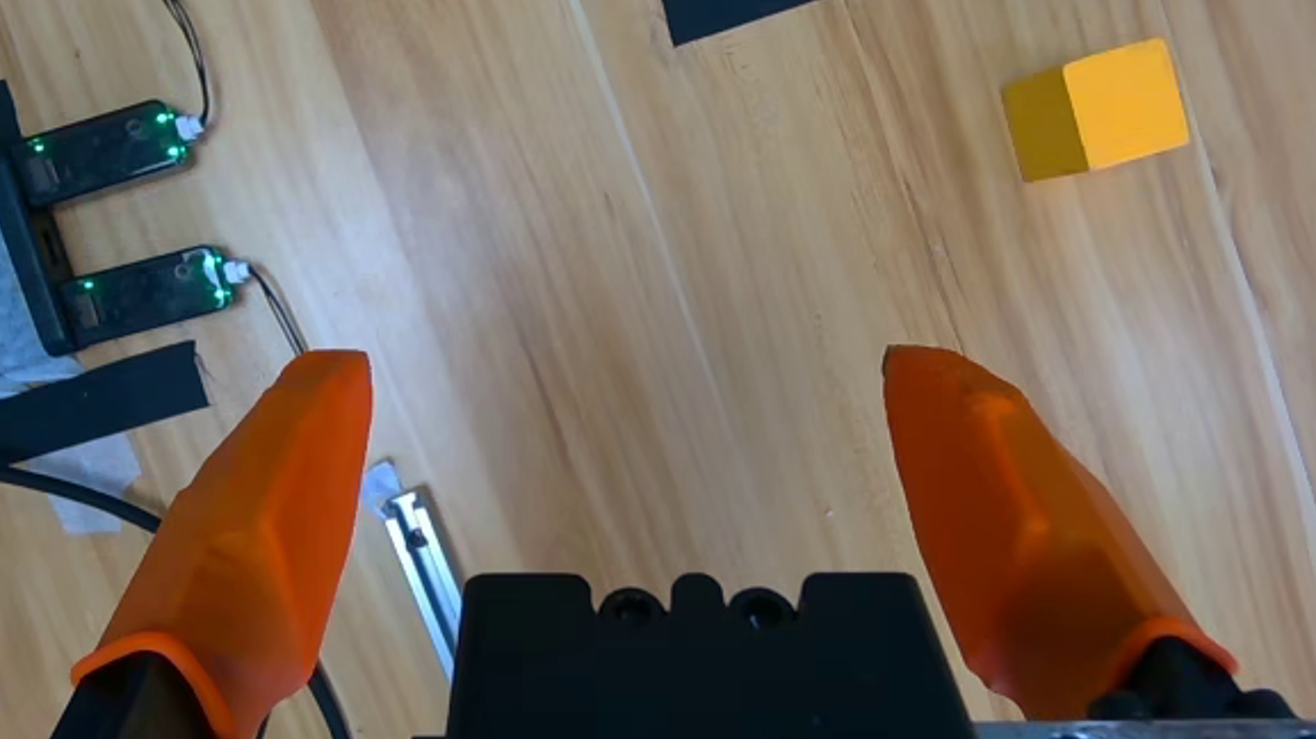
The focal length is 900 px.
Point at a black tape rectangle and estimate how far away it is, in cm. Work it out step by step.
Pixel: (135, 391)
Endpoints: (69, 379), (88, 441)
Size in pixels = sqrt((88 - 69)**2 + (441 - 379)**2) = 65 px
True size ~ 2.3 cm
Distance = focal length * true size / size in pixels = 900 * 2.3 / 65 = 31.8 cm
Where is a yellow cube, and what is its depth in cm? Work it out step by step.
Pixel: (1105, 110)
Endpoints: (1081, 60), (1109, 166)
Size in pixels = sqrt((1109 - 1081)**2 + (166 - 60)**2) = 110 px
True size ~ 3.8 cm
Distance = focal length * true size / size in pixels = 900 * 3.8 / 110 = 31.1 cm
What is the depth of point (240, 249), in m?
0.321
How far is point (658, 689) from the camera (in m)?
0.072
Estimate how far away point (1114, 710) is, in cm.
8.3
